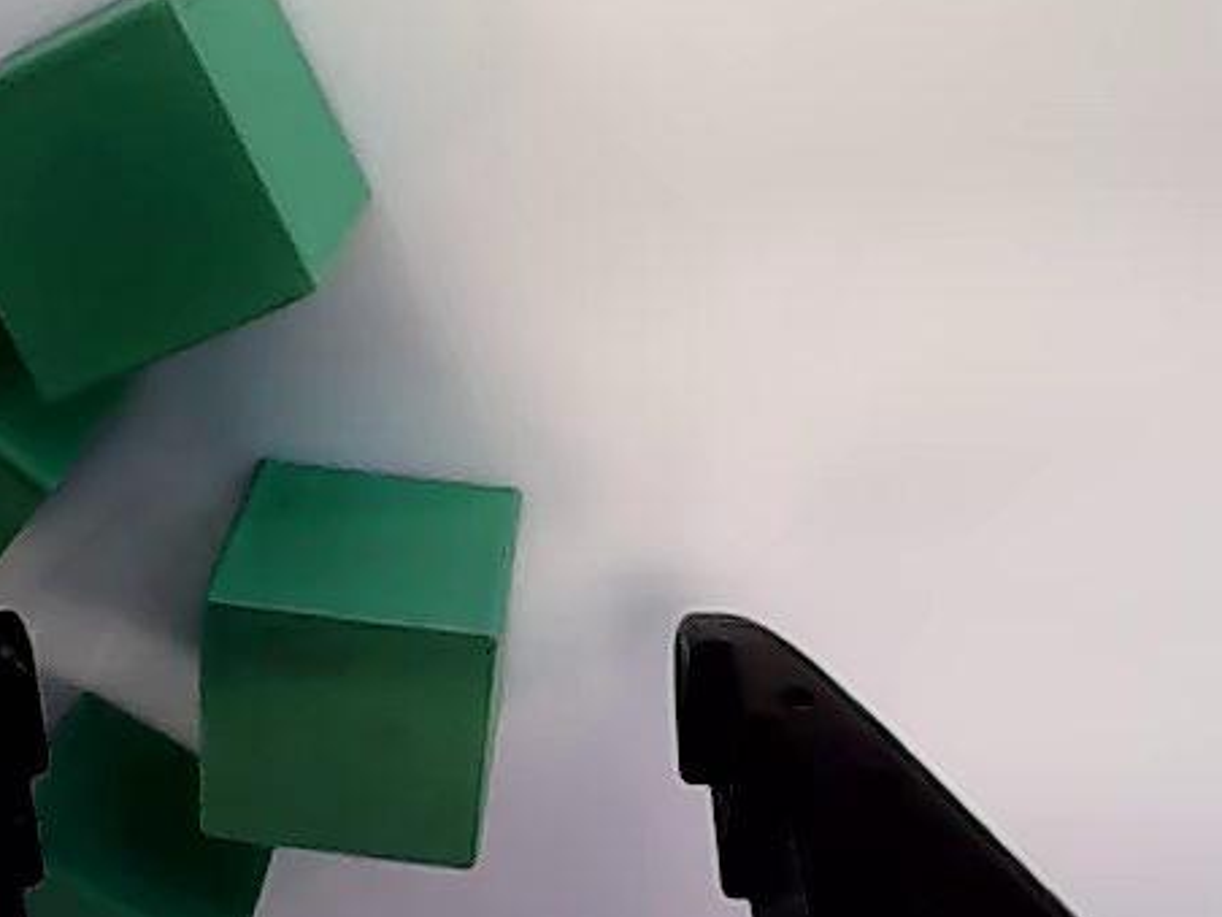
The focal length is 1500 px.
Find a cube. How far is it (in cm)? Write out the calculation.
Pixel: (355, 623)
Endpoints: (204, 646), (499, 679)
Size in pixels = sqrt((499 - 204)^2 + (679 - 646)^2) = 297 px
Physical size ≈ 2.1 cm
Depth = focal length * physical size / size in pixels = 1500 * 2.1 / 297 = 10.6 cm
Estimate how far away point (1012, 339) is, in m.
0.112
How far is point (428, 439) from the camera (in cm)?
11.8
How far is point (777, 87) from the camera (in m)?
0.105
